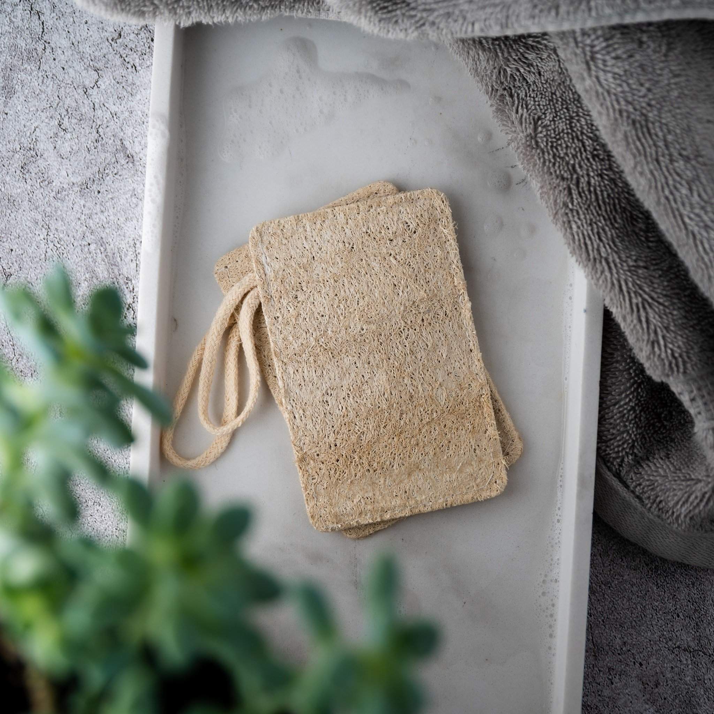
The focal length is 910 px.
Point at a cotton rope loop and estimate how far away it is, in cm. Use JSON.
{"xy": [230, 378], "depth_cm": 35.5}
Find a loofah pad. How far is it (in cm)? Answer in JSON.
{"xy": [243, 265], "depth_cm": 35.7}
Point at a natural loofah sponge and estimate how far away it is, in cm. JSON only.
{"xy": [362, 360], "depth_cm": 34.9}
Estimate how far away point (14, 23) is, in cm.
42.5
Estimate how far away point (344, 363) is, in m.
0.349
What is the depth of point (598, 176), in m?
0.330
